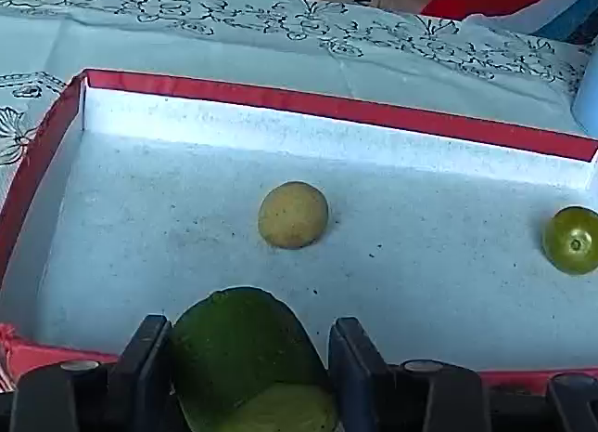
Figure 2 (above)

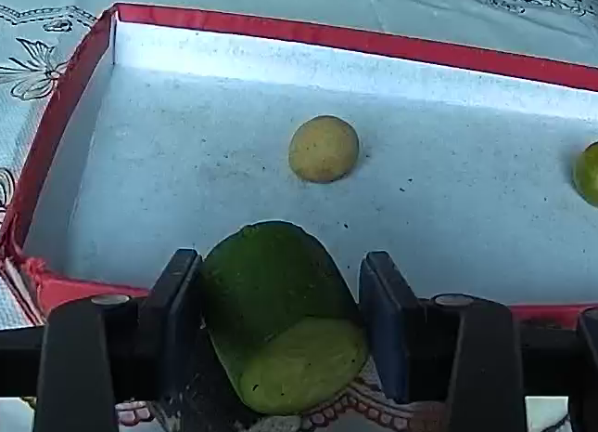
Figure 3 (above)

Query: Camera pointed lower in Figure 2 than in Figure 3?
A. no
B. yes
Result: A.
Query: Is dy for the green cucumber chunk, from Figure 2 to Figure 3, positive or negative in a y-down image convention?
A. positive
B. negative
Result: B.
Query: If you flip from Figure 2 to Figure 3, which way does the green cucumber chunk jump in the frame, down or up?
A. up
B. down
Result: A.
